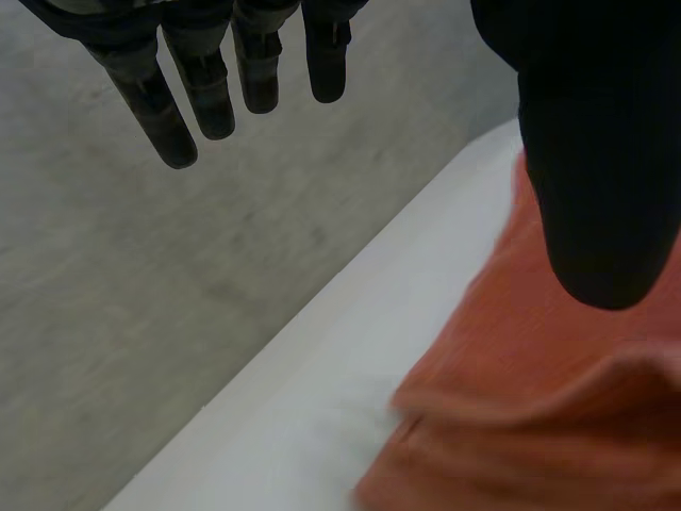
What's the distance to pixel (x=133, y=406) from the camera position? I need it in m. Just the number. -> 0.55
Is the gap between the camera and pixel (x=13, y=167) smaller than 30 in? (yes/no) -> yes
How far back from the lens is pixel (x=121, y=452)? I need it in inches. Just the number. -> 21
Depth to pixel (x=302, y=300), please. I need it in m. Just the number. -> 0.68
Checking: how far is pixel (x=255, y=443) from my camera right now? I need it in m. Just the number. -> 0.39
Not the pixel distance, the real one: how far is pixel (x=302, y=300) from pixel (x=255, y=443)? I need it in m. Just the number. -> 0.31
